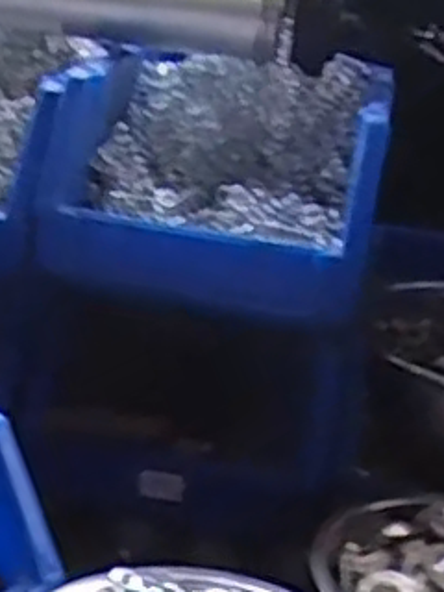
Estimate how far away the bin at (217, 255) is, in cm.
71.0
